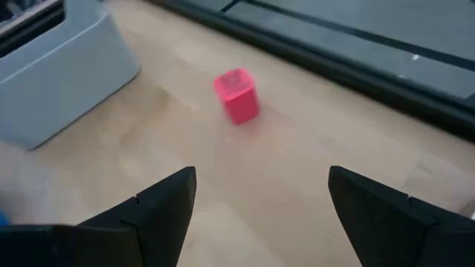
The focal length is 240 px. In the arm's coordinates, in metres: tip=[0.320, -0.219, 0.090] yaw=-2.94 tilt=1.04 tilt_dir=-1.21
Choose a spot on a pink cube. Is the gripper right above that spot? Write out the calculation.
Pink cube: at (234, 87)
Going straight down, the gripper lands at: (283, 230)
Gap right in the picture ≈ -0.026 m
Gap up in the picture ≈ 0.117 m
Picture right, in the arm's axes = (cos(yaw), sin(yaw)) = (cos(-2.94), sin(-2.94)) = (-0.980, -0.200)
Picture up, in the arm's axes = (-sin(yaw), cos(yaw)) = (0.200, -0.980)
Move = gap right × picture right + gap up × picture up = -0.026 × (-0.980, -0.200) + 0.117 × (0.200, -0.980) = (0.049, -0.109) m
Target = tip + move = (0.320, -0.219) + (0.049, -0.109) = (0.369, -0.328) m
Distance to move = √(0.049² + (-0.109)²) = 0.120 m
Lined up (within 0.02 m)? 0.120 ≥ 0.02, so no
